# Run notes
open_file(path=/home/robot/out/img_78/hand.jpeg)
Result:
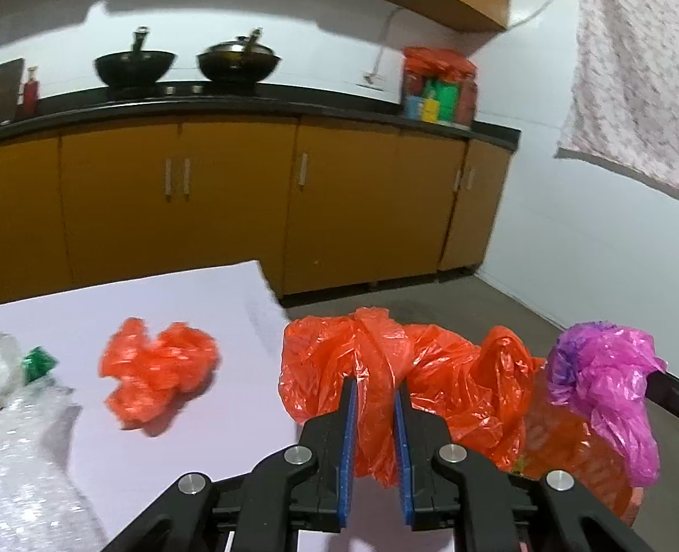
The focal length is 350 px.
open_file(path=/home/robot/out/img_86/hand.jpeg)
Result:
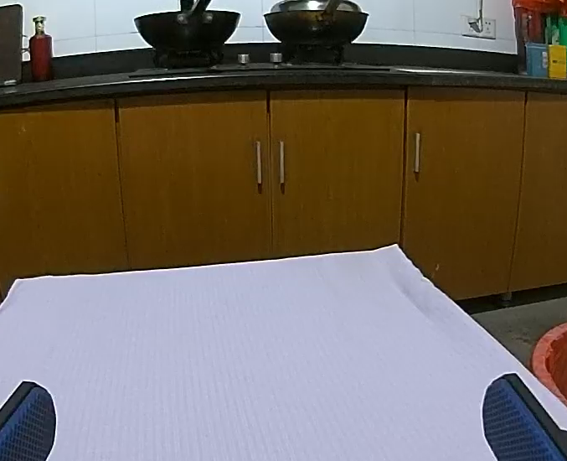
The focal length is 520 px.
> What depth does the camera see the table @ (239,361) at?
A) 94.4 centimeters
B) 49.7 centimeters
B
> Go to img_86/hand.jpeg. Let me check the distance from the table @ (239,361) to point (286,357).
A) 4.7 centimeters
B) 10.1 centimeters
A
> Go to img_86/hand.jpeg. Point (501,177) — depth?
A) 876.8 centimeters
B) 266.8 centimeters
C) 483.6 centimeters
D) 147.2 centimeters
D
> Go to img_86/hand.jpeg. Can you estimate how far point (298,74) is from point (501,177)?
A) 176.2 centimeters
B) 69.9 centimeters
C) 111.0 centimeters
B
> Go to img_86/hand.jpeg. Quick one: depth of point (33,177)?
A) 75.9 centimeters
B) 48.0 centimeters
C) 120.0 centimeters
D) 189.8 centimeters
C
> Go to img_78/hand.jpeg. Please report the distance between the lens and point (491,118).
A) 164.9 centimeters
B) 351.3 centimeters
A
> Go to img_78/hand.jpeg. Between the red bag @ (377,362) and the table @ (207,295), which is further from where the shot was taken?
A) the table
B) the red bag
A
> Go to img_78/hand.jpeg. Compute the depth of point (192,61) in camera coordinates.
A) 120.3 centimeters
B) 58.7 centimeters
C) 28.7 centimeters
A
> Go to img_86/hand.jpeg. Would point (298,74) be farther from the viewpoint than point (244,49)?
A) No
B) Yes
A
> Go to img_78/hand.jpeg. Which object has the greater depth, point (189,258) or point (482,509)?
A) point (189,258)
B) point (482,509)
A
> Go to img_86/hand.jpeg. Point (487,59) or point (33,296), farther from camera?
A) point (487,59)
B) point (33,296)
A
